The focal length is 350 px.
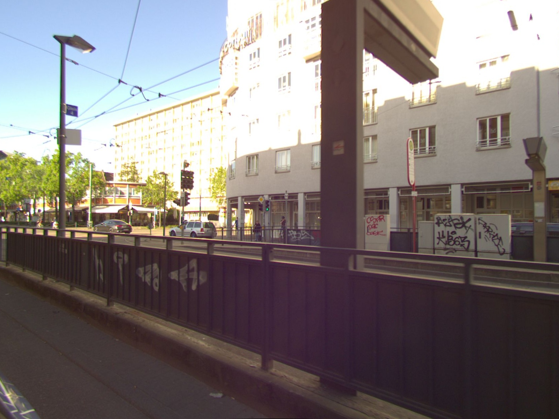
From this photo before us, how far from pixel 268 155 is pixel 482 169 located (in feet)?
46.9

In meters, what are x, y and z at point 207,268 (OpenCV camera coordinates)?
(-2.33, 1.84, 11.18)

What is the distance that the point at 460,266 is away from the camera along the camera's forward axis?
382 inches

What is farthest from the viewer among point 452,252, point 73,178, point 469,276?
point 73,178

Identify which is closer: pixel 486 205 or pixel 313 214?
pixel 486 205

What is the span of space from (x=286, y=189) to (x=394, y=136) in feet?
27.3

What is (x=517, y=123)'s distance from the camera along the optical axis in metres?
16.2

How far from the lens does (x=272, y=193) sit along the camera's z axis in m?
25.9

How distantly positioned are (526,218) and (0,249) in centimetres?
2225

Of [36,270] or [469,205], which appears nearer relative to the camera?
[36,270]

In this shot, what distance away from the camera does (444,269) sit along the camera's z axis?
9.54 m

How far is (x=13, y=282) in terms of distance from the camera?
23.3 ft

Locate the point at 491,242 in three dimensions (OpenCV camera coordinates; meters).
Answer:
(6.15, 0.93, 10.18)

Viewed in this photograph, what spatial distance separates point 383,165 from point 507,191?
662 centimetres

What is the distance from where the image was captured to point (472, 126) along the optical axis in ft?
57.3

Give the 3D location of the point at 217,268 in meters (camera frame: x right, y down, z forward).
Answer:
(-2.01, 1.87, 11.33)

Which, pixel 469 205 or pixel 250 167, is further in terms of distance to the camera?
pixel 250 167

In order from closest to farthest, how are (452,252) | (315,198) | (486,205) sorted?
1. (452,252)
2. (486,205)
3. (315,198)

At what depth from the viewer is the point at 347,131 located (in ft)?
7.70

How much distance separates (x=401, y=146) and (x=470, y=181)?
4.04 m

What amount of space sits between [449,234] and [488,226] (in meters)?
1.09

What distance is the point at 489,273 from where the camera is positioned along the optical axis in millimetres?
8871

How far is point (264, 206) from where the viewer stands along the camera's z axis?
26.2m
